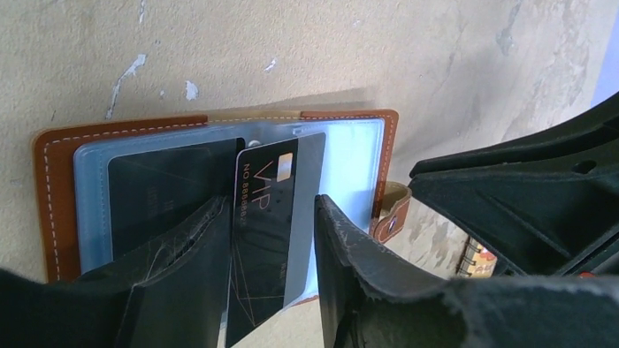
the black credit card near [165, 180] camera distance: 131 millimeters
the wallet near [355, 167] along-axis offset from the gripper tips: 36 millimeters
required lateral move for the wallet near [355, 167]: right
